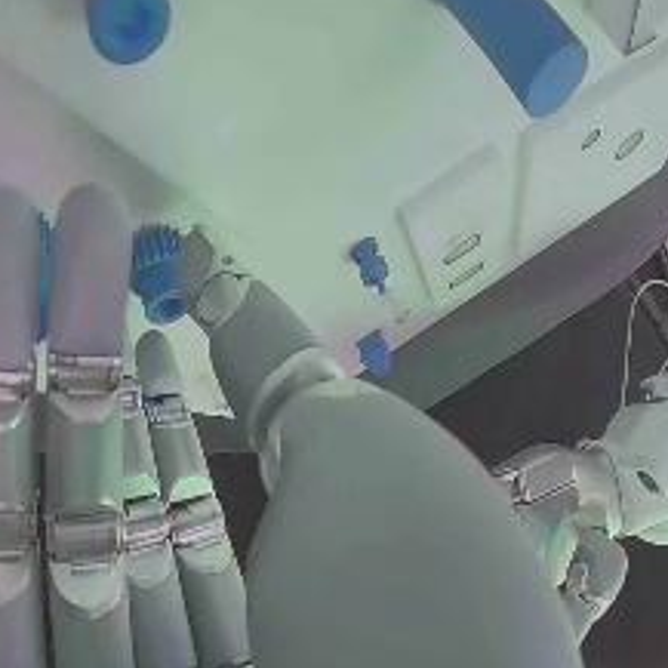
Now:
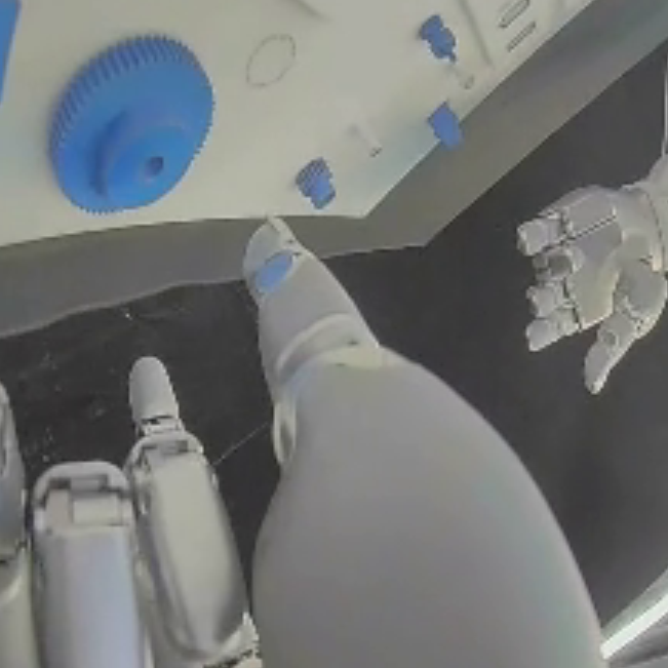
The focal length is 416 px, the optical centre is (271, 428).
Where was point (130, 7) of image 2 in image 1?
out of view
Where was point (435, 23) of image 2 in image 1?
[368, 246]
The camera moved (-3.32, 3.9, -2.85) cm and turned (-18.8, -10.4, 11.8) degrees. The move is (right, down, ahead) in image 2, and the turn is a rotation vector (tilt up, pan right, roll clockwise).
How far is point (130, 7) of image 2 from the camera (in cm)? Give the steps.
In image 1: out of view, so can't triangulate
Depth ~ 9.7 cm
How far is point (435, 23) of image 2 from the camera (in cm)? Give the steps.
In image 1: (368, 246)
Lens distortion: too large to triangulate
Depth ~ 17.1 cm
